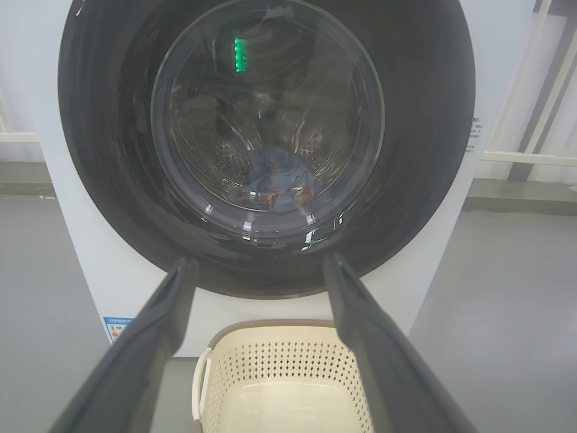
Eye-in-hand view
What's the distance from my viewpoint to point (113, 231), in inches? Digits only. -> 16.7
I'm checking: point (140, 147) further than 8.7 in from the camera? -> yes
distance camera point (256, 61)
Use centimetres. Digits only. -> 35.8
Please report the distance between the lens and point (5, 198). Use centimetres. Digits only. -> 114.3
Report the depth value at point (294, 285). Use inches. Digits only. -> 17.6
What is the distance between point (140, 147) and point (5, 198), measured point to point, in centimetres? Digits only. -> 126.9
